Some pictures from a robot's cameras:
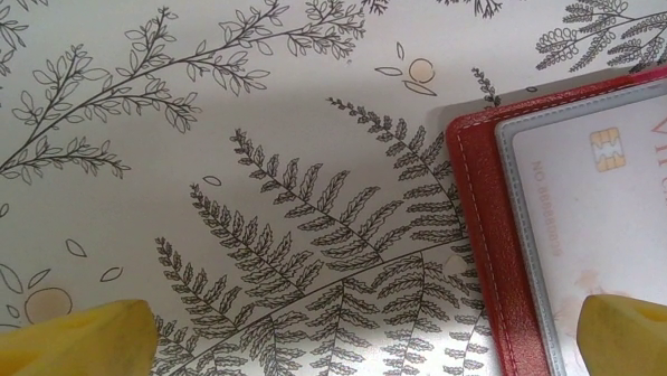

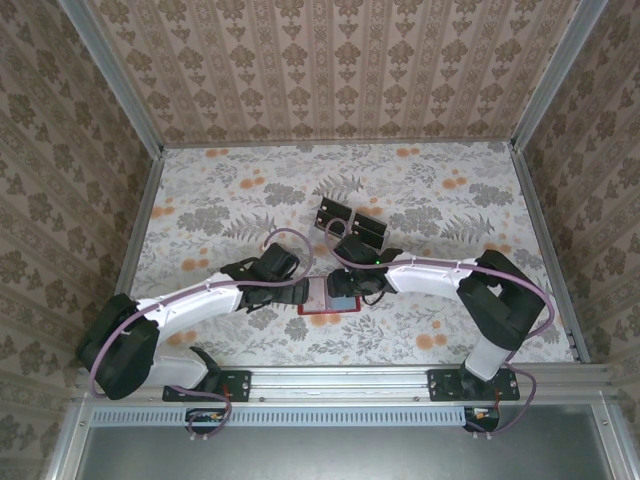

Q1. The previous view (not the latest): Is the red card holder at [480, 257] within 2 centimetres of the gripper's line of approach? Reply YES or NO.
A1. NO

